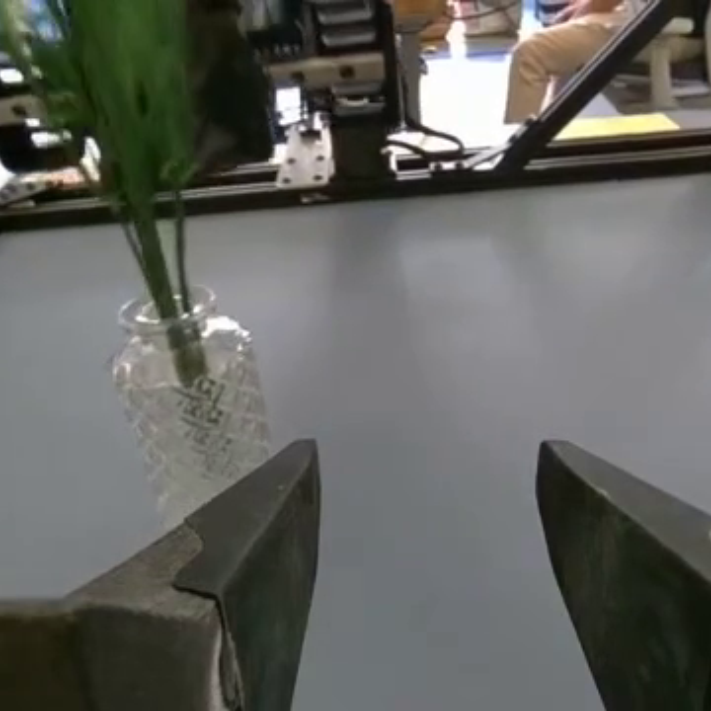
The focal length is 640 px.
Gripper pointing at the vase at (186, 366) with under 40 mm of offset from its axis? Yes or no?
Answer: No.
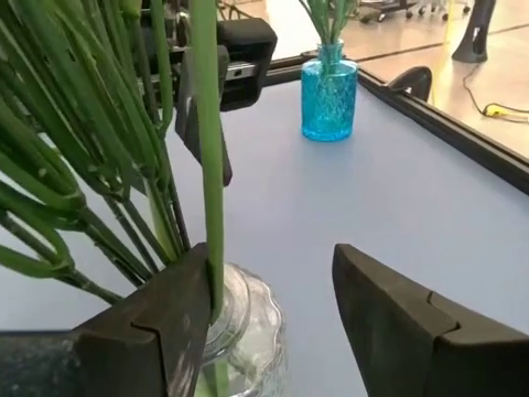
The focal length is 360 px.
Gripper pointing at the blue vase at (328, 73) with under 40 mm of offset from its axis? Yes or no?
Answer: No.
